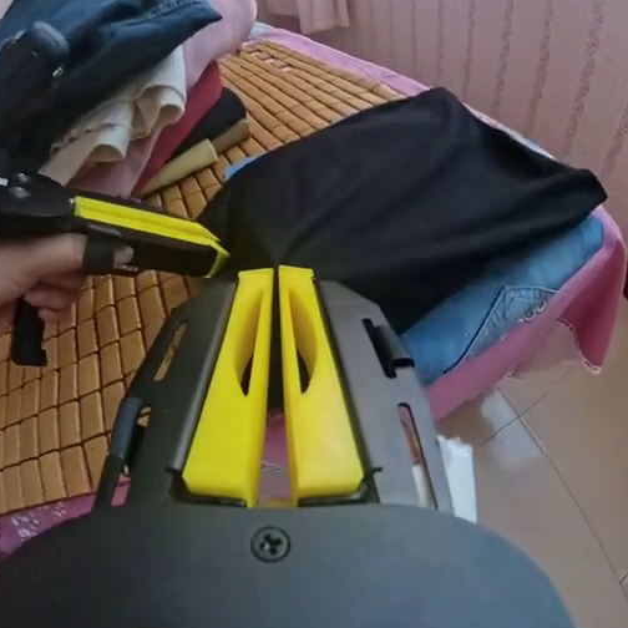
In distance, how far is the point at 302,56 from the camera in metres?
0.687

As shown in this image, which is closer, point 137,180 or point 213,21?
point 213,21

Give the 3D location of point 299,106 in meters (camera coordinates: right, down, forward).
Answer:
(-0.018, -0.359, 0.539)

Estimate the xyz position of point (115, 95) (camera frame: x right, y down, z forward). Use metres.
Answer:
(-0.197, -0.216, 0.267)

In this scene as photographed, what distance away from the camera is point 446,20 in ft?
3.576

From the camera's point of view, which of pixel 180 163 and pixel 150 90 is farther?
pixel 180 163

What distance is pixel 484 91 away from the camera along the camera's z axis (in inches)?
46.67

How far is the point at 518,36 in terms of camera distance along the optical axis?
0.892m

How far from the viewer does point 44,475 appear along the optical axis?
263mm

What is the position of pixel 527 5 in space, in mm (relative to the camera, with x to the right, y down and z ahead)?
(787, -1009, 775)

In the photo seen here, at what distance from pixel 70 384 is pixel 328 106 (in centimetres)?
56.3

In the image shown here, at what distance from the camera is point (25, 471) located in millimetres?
265

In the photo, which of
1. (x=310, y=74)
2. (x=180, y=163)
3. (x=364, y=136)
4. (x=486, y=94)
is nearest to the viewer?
(x=364, y=136)

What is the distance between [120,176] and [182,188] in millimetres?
136

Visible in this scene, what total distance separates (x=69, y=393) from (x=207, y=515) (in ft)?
1.171

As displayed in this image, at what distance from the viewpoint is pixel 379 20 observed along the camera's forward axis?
1.369 meters

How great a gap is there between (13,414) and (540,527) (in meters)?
1.049

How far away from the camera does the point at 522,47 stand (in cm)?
91.1

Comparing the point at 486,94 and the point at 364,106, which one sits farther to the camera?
the point at 486,94

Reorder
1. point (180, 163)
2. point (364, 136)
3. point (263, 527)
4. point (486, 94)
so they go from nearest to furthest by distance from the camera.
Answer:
point (263, 527)
point (364, 136)
point (180, 163)
point (486, 94)

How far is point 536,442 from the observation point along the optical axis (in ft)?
2.581

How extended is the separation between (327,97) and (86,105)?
42.5 centimetres

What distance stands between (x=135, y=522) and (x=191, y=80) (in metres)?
0.422
